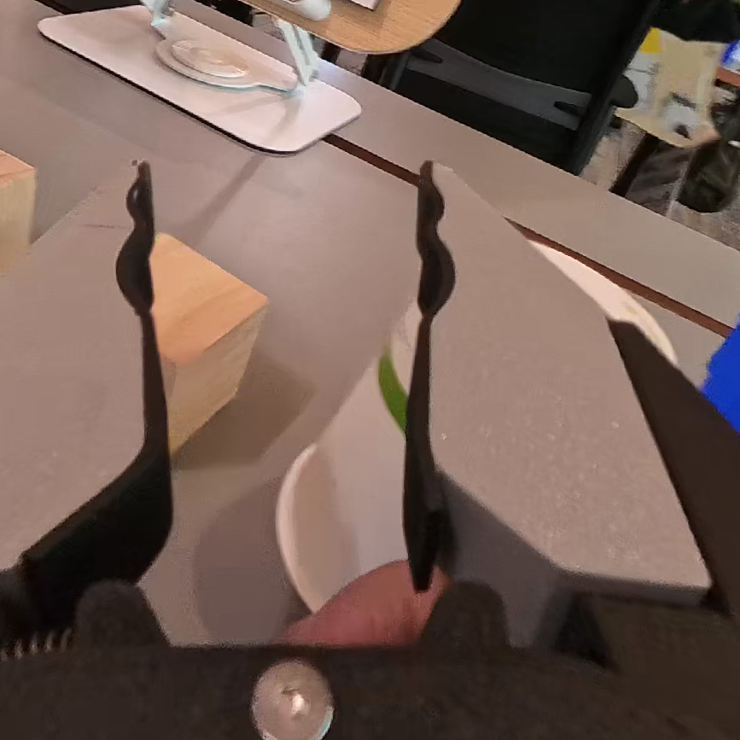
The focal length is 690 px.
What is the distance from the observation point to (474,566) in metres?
0.077

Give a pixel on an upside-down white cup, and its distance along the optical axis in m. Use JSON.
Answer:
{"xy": [346, 476], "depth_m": 0.210}

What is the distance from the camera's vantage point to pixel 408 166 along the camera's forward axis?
1.635ft

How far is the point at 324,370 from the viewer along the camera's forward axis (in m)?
0.303

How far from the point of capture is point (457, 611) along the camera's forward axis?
2.57 inches

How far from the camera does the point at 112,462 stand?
0.073 m

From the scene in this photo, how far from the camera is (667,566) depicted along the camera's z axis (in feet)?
0.235

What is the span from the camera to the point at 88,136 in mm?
366

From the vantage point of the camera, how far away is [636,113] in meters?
1.603
